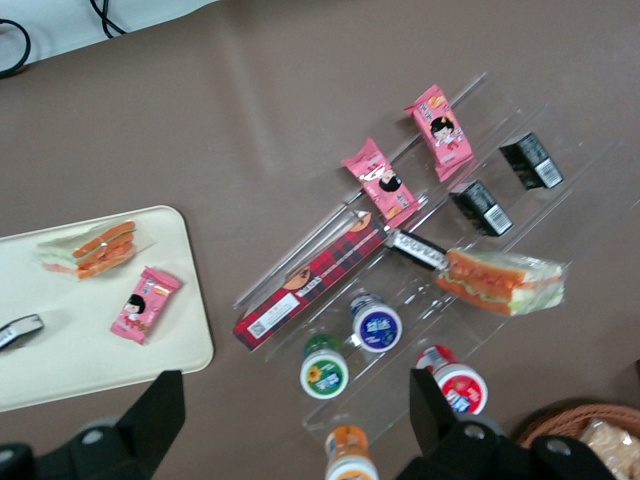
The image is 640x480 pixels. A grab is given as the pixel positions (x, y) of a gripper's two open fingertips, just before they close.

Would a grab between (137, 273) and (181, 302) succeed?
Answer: Yes

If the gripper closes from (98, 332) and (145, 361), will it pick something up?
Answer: No

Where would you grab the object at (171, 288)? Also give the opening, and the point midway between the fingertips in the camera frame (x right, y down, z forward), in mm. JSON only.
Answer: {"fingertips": [[126, 293], [173, 316]], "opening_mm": 80, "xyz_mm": [-272, 100, 598]}

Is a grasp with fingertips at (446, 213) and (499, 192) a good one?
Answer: Yes

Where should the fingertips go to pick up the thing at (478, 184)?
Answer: [[446, 208], [509, 211]]

